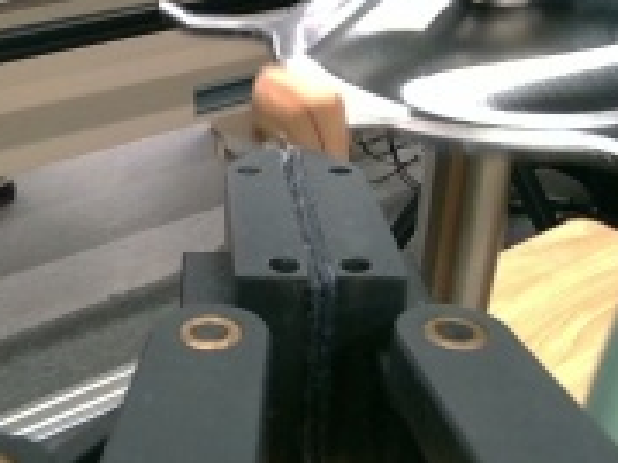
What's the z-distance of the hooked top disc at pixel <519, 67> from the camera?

0.4ft

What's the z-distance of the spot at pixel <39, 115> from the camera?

4.6ft

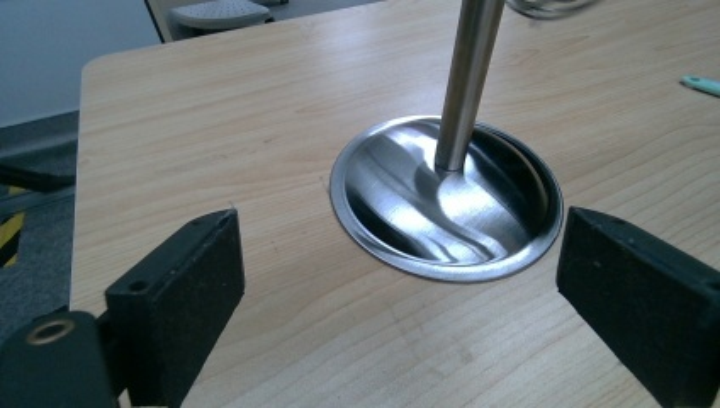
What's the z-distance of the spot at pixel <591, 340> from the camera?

0.6ft

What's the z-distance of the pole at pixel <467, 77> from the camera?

0.6ft

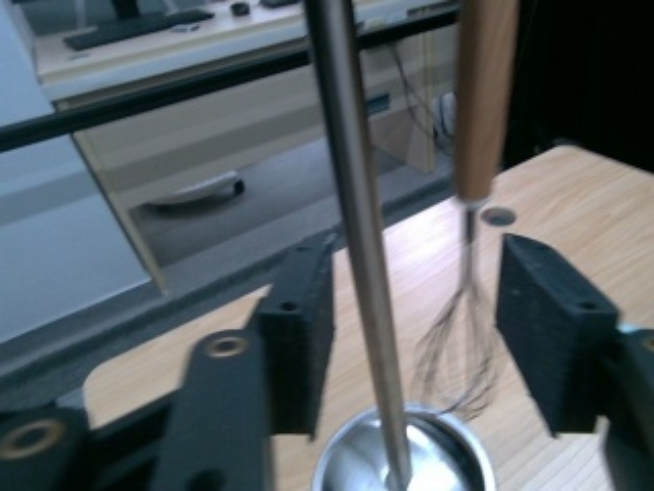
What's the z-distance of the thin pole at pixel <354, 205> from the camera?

0.6ft

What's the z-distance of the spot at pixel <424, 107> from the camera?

5.6ft

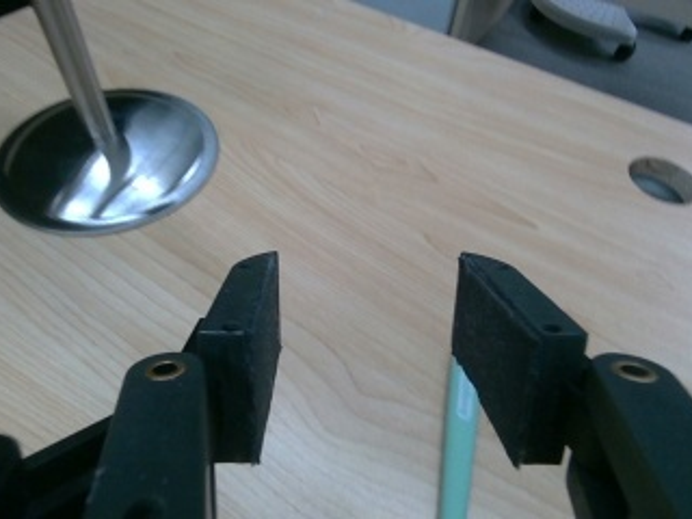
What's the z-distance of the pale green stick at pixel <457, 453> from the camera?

0.7ft

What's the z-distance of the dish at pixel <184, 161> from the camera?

1.0ft

